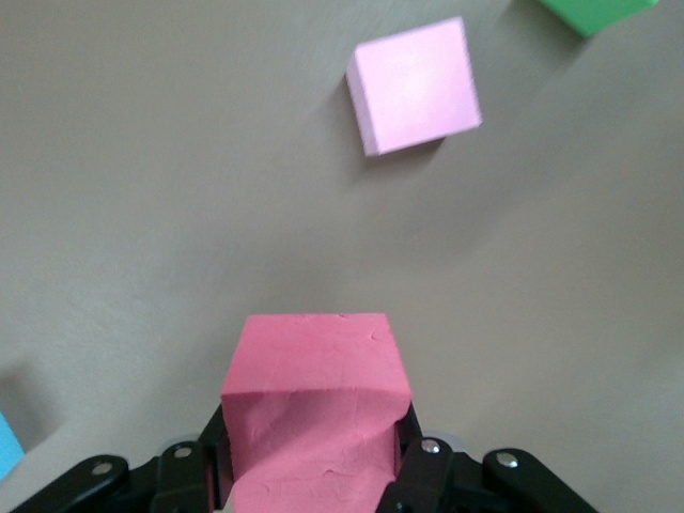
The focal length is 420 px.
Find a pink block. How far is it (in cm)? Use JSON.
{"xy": [409, 79], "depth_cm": 23.3}
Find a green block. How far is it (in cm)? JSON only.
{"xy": [588, 16], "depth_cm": 27.1}
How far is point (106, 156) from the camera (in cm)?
28.8
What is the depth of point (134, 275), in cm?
30.8
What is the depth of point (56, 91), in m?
0.276
